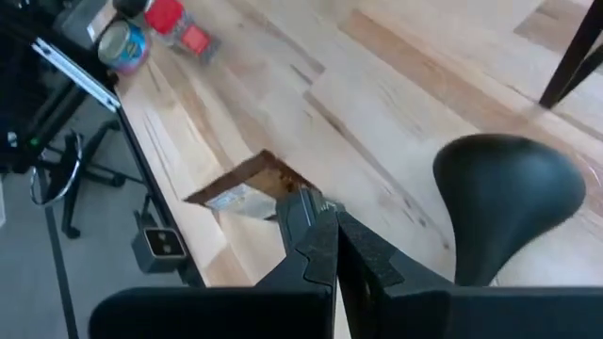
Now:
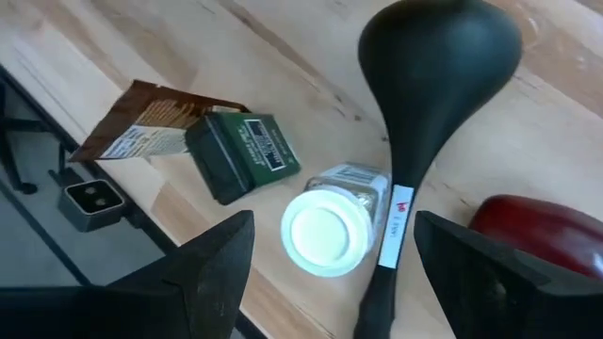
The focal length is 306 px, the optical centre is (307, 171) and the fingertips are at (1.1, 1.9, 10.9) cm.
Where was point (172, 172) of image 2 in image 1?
[236, 237]
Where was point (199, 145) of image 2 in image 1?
[288, 212]
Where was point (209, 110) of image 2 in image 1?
[299, 187]
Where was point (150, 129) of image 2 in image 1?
[251, 190]
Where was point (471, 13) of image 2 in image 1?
[539, 155]
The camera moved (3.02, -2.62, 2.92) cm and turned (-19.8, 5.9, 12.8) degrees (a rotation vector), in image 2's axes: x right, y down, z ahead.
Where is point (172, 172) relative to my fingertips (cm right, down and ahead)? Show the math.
Same point in image 1: (236, 237)
Lens distortion: small
With the camera's turn undone = (236, 237) rotated by (19.8, -5.9, -12.8) degrees = (209, 149)
Shift in x = 209 - 172 = 37 px
Pixels from centre = 209 - 307 = -98 px
Depth = (focal length * move right - pixels from centre * move ahead) / shift = (306 * 3.02 - (-98) * 2.92) / 37 = (924.12 - (-286.16)) / 37 = 1210.28 / 37 = 32.7 cm
Right of the camera = (x - centre x) * depth / focal length = (172 - 307) * 32.7 / 306 = -14.4 cm
Down from the camera = (y - centre y) * depth / focal length = (172 - 171) * 32.7 / 306 = 0.1 cm
From the fingertips = (right, down, depth) - fingertips = (-14.4, 0.1, 32.7) - (1.1, 1.9, 10.9) = (-15.5, -1.8, 21.8) cm
Between the fingers? no
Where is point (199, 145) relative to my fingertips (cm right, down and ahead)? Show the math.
Same point in image 1: (288, 212)
Lens distortion: small
With the camera's turn undone = (288, 212) rotated by (19.8, -5.9, -12.8) degrees = (253, 113)
Shift in x = 253 - 199 = 54 px
Pixels from centre = 253 - 307 = -54 px
Depth = (focal length * move right - pixels from centre * move ahead) / shift = (306 * 3.02 - (-54) * 2.92) / 54 = (924.12 - (-157.68)) / 54 = 1081.8 / 54 = 20.0 cm
Right of the camera = (x - centre x) * depth / focal length = (199 - 307) * 20.0 / 306 = -7.1 cm
Down from the camera = (y - centre y) * depth / focal length = (145 - 171) * 20.0 / 306 = -1.7 cm
From the fingertips = (right, down, depth) - fingertips = (-7.1, -1.7, 20.0) - (1.1, 1.9, 10.9) = (-8.2, -3.6, 9.1) cm
Between the fingers? no
